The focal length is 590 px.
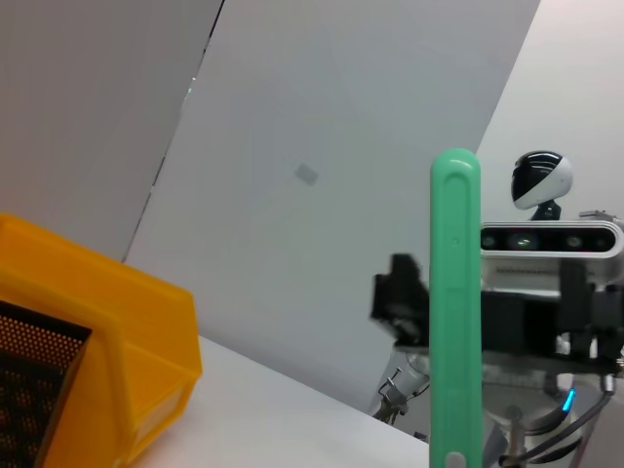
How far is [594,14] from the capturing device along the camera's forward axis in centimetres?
241.0

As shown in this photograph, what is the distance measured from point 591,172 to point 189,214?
81.84 inches

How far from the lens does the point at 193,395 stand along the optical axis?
0.613 metres

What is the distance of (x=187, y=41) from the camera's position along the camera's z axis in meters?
0.787

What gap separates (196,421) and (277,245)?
0.322 m

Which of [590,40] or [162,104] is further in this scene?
[590,40]

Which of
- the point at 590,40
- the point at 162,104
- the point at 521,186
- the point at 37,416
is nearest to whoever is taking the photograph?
the point at 37,416

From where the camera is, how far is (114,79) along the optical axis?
25.98 inches

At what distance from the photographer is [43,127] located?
1.900ft

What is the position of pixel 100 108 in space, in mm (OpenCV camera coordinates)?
(-224, -141, 657)

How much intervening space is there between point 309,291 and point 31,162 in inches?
15.49

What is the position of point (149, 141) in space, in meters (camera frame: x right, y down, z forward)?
(-0.207, -0.126, 0.794)

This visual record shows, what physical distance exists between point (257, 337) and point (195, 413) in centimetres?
27.0

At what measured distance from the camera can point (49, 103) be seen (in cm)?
57.3

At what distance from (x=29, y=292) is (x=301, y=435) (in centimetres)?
34.0

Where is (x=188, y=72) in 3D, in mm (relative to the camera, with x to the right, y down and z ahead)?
(-160, -226, 820)

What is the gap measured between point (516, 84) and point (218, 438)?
2266 millimetres

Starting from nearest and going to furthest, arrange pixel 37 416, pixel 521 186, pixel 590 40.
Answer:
1. pixel 37 416
2. pixel 521 186
3. pixel 590 40

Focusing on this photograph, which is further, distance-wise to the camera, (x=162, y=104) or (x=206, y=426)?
(x=162, y=104)

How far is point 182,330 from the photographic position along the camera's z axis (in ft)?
1.645

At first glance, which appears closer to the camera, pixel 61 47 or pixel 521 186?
pixel 61 47

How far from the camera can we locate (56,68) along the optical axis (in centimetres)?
56.3

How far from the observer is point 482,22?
2.591 ft
